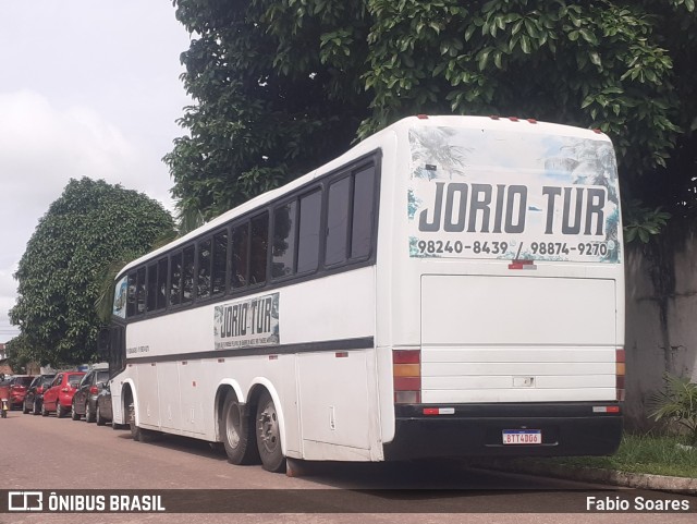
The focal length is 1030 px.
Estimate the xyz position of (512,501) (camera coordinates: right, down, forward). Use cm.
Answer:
(150, 219, 939)

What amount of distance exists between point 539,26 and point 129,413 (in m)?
11.5

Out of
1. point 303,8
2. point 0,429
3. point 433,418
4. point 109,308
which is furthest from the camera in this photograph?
point 109,308

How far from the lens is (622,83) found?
13008mm

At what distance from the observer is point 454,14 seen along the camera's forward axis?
12984 millimetres

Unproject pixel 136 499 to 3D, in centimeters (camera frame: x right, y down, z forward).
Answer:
(-207, 232, 1003)

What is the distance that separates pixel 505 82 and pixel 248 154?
556 centimetres

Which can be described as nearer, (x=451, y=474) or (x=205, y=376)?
(x=451, y=474)

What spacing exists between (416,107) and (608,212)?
14.6ft

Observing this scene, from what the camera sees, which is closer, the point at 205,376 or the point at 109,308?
the point at 205,376

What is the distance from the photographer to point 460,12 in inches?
511

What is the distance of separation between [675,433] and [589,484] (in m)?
2.71

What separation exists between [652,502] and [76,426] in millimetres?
20122

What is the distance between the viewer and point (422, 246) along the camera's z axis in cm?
921

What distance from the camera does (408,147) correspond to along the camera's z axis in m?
9.34

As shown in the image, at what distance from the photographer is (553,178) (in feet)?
31.9

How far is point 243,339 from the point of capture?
42.7ft

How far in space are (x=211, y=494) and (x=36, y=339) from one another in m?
39.0

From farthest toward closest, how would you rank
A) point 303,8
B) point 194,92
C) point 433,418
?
point 194,92 > point 303,8 > point 433,418

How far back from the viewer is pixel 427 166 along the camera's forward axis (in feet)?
30.7

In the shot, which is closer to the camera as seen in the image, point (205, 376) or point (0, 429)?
point (205, 376)

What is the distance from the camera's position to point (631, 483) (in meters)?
10.4

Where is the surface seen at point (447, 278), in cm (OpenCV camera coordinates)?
(89, 15, 930)
